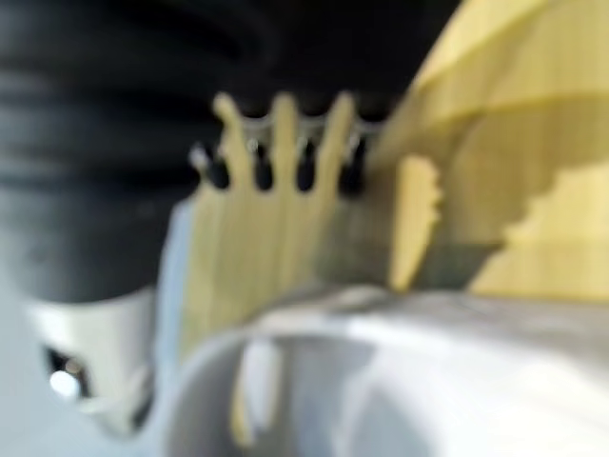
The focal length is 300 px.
> How far is pixel 445,126 from me, looking through this camera? Report lengths in centimetres.
11.7 cm
> Is it the case that pixel 433,153 is closer to the camera than pixel 83,282?
No
> camera-to-pixel 508,294 minus camera-to-pixel 55,228? Report lengths in centimetres.
3.1 cm
> How far from the camera would you say pixel 121,207 is? Report lengths in centimetres.
6.7 cm
> What's the distance from my viewpoint to pixel 359,411? Report lengths in centimetres.
13.1 cm
